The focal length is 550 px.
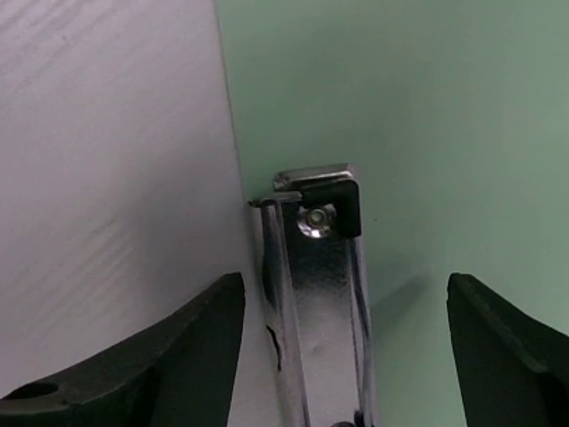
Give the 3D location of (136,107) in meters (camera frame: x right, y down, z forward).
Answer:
(-0.035, -0.026, 0.138)

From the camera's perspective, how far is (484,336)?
0.342ft

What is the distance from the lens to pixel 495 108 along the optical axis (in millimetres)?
148

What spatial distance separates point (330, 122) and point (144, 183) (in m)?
0.050

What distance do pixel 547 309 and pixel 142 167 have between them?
5.22 inches

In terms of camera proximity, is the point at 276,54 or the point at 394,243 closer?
the point at 276,54

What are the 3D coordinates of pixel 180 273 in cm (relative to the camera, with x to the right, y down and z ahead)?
(-2.8, 1.6, 15.4)

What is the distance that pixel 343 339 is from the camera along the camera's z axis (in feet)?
0.494

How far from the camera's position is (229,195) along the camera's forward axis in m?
0.148

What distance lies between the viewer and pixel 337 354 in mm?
152

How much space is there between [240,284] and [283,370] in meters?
0.029

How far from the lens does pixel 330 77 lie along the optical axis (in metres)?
0.140

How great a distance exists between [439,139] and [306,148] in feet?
0.122

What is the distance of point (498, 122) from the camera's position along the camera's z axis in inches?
5.89

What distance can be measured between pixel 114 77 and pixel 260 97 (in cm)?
3.5

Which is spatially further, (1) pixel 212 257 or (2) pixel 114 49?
(1) pixel 212 257

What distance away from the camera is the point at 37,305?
5.98 inches

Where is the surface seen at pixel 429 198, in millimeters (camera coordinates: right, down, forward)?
(42, -4, 155)

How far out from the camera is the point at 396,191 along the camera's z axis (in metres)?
0.153

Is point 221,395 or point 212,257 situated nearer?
point 221,395

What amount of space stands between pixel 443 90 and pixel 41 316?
12.2 cm
